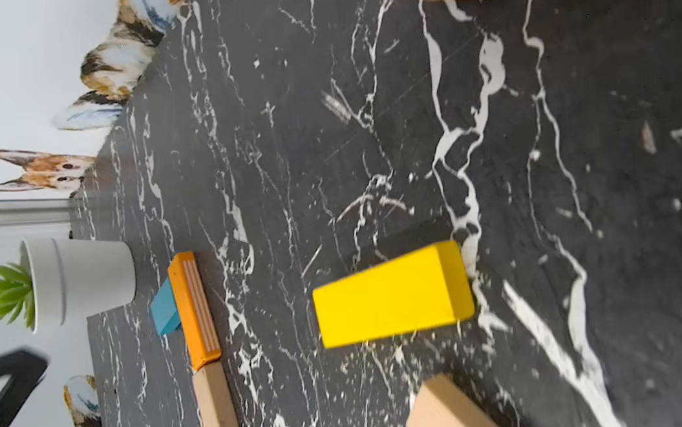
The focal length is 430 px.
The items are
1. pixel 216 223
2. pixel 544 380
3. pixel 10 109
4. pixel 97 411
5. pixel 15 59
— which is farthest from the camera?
pixel 97 411

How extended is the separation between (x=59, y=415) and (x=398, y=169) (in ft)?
2.569

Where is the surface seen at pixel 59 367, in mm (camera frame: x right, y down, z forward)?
(-438, 232, 769)

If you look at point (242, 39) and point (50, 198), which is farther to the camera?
point (50, 198)

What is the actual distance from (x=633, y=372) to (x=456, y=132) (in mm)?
106

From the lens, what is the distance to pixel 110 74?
1.709 feet

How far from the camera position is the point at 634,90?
4.89 inches

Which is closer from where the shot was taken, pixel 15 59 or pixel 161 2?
pixel 161 2

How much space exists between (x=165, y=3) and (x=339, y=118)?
0.927 ft

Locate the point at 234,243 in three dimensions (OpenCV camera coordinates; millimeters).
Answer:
(-76, 22, 342)

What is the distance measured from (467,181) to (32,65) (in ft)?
1.602

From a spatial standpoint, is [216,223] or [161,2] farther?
[161,2]

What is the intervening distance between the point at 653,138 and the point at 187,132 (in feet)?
1.178

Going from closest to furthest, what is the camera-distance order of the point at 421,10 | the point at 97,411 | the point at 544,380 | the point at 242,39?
the point at 544,380
the point at 421,10
the point at 242,39
the point at 97,411

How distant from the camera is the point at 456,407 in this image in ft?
0.566

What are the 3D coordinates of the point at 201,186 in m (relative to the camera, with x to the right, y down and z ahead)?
(-0.111, -0.020, 0.383)

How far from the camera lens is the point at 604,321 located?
0.439 feet

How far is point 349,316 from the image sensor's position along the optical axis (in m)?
0.218

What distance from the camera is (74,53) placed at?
484 millimetres

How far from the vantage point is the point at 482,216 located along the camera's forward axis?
0.558 feet

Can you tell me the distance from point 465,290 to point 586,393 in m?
0.057

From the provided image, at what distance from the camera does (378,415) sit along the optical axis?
226 millimetres

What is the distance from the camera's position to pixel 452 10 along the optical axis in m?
0.177
